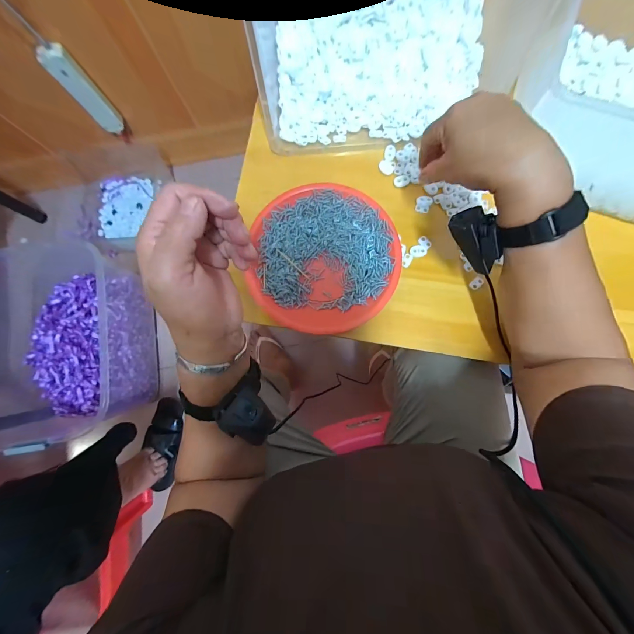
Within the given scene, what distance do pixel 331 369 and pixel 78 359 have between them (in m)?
0.712

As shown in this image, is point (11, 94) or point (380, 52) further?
point (11, 94)

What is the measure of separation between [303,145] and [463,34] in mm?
240

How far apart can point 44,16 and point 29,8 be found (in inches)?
0.81

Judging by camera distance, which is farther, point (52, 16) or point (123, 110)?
point (123, 110)

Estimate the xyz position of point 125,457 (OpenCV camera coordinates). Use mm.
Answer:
(-517, 379, 735)

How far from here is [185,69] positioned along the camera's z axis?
0.694 meters

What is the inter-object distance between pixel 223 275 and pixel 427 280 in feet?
0.855

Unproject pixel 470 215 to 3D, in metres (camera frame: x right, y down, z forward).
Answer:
(0.157, -0.103, 0.278)

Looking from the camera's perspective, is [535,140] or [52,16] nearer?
[535,140]

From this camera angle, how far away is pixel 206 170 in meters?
0.999

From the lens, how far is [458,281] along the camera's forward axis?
0.355 metres

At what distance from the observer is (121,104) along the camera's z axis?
74.3 centimetres

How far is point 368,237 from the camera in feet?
1.168

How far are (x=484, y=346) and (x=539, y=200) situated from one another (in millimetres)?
185

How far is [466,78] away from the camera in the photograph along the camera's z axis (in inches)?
14.16

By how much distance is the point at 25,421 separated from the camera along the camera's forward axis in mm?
811

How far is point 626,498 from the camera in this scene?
149 millimetres

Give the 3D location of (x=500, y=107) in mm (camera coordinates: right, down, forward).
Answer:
(154, -176, 230)

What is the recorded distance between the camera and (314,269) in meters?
0.368

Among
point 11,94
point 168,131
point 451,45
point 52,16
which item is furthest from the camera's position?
point 168,131

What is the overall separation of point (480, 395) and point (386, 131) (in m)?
0.391

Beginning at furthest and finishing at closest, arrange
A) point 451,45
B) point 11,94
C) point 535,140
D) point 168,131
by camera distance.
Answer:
point 168,131
point 11,94
point 451,45
point 535,140
